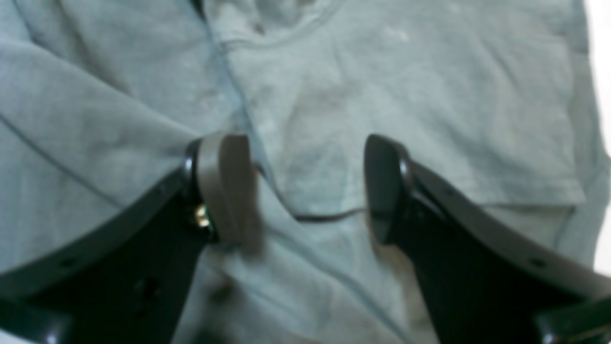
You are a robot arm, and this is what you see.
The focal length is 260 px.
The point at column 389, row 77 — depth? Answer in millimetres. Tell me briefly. Depth: 126 millimeters.
